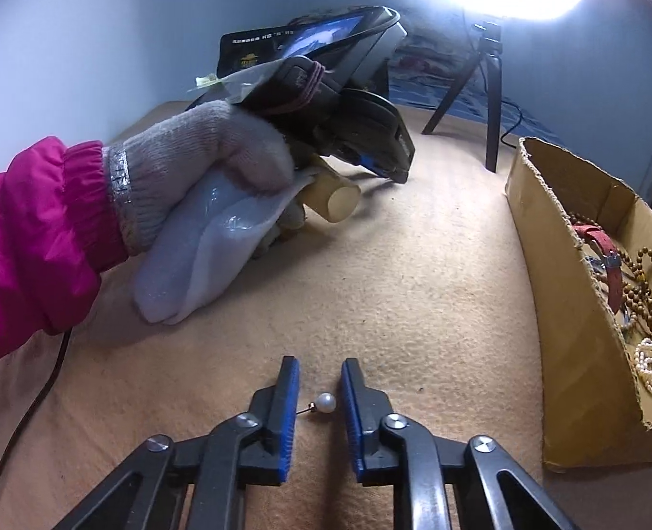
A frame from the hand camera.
does the cardboard box at (565,300) exceed 20 cm in distance from the camera
no
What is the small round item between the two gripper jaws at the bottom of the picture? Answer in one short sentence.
It is a white, pearl-like bead on a thin metal piece.
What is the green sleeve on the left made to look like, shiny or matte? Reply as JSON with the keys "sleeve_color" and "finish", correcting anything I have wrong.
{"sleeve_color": "bright pink, not green", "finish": "shiny"}
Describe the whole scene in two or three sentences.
Two dark gripper jaws reach in from the bottom over a tan, cloth-like surface, with a small pearly bead between them. On the left, a gloved hand holds a black device and some whitish plastic-like material. A cardboard box of beaded jewelry sits on the right, and a bright light shines above a black tripod at the back.
how far away is the spot at (78,341) from the camera in this shot
Give it in centimeters. Just the number.
13.3
